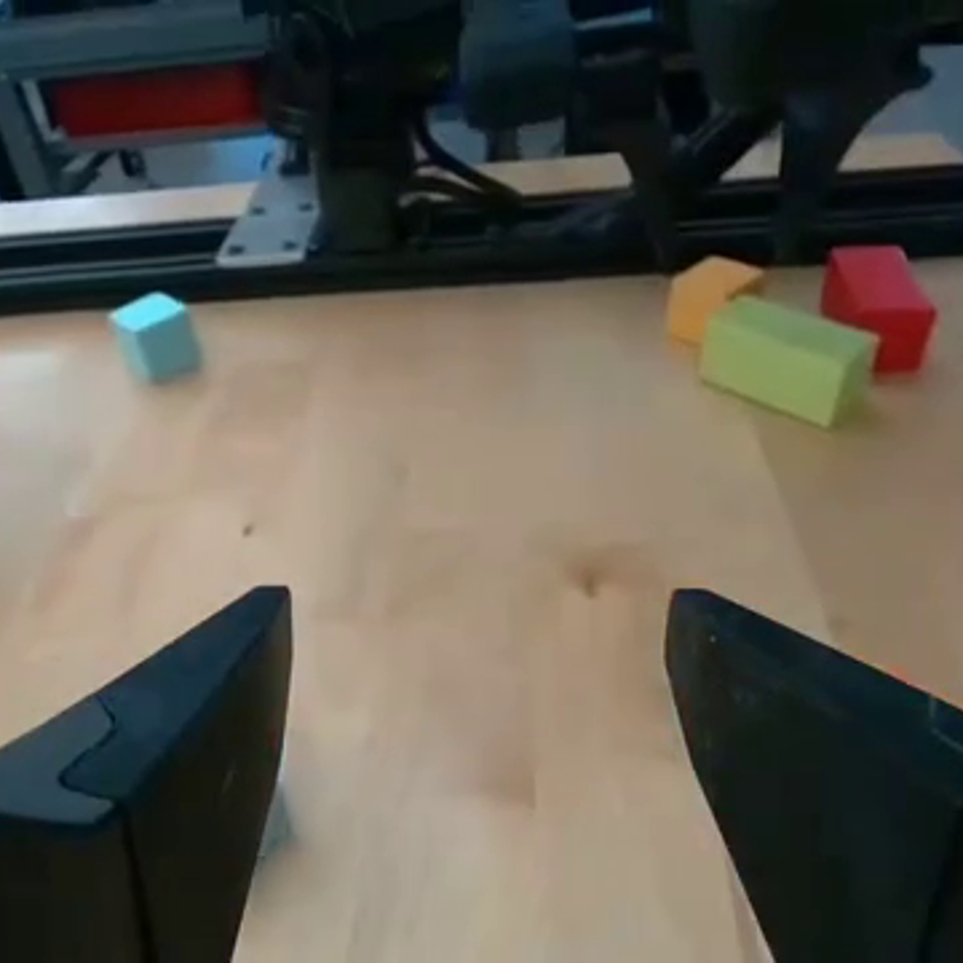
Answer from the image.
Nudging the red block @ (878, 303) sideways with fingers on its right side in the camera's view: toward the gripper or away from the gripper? toward the gripper
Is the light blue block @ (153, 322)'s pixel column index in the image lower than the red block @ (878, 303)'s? yes
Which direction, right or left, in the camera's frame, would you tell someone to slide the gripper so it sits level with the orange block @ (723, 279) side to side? right
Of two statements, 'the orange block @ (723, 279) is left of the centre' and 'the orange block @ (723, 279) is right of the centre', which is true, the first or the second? the second
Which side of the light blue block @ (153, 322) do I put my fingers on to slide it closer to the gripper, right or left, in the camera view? left
